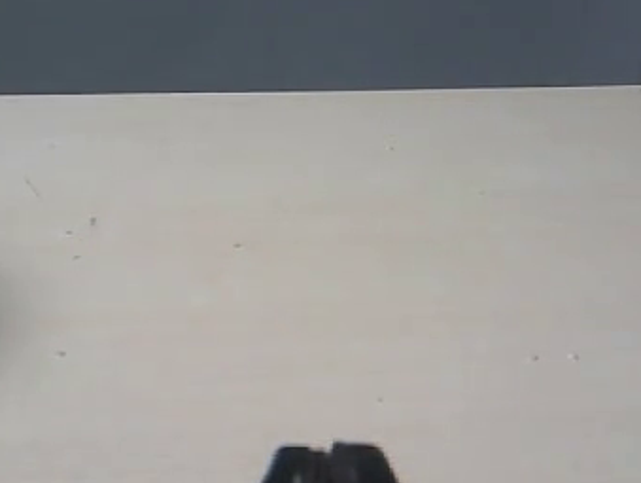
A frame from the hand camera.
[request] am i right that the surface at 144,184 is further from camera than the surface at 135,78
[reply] no
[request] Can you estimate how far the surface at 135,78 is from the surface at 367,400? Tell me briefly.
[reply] It's about 62.7 cm.
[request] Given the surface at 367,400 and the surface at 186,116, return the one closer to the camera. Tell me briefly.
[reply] That's the surface at 367,400.
